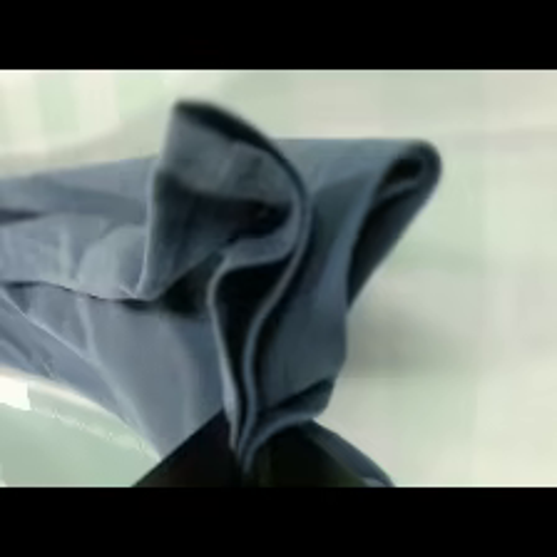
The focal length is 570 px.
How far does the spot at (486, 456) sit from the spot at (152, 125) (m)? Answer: 0.240 m
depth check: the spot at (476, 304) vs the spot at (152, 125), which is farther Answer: the spot at (152, 125)
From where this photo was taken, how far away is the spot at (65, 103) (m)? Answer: 0.360 m
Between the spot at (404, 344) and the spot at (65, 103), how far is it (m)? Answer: 0.255 m
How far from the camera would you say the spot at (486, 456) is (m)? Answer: 0.256 m
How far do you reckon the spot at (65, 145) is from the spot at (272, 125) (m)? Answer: 0.167 m
